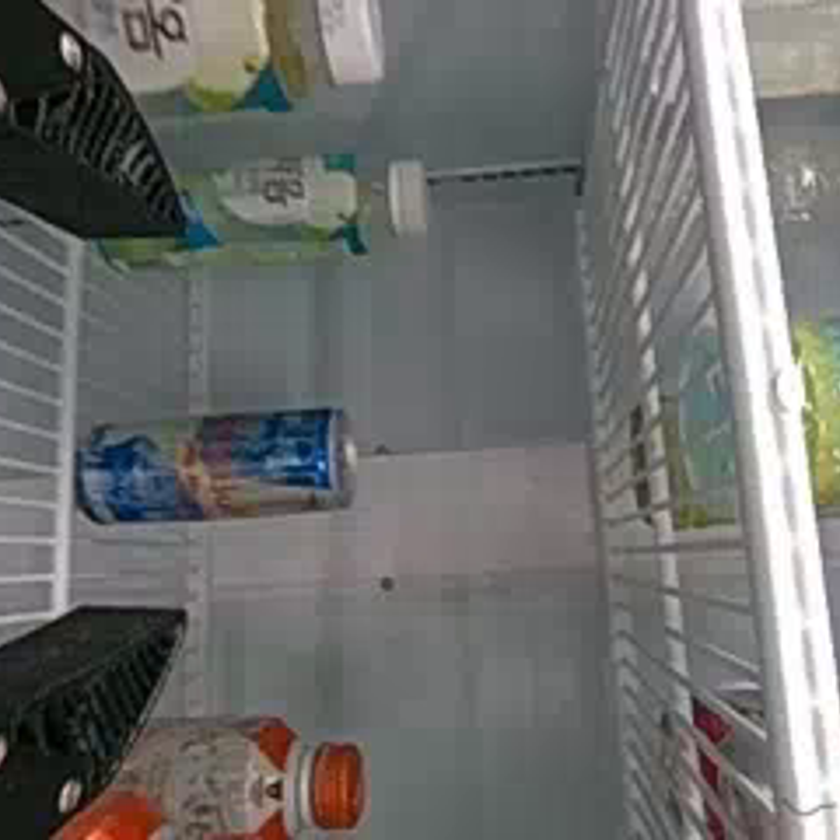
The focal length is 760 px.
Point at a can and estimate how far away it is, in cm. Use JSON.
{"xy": [225, 463], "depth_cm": 36.1}
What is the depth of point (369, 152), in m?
0.493
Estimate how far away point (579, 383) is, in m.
0.532
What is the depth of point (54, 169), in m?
0.137
